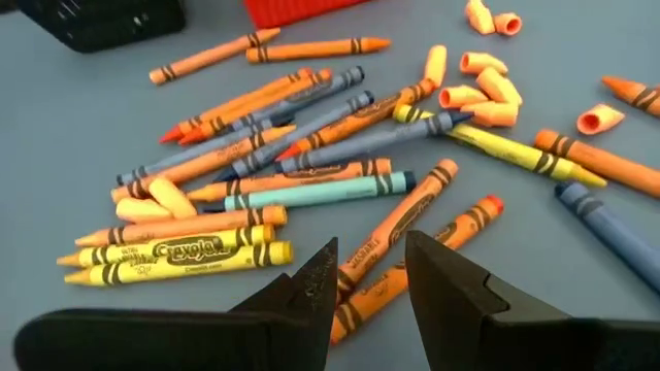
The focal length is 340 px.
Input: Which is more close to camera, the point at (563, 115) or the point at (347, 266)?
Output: The point at (347, 266).
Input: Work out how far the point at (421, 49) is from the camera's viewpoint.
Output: 0.204 meters.
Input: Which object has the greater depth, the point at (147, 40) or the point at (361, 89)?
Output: The point at (147, 40).
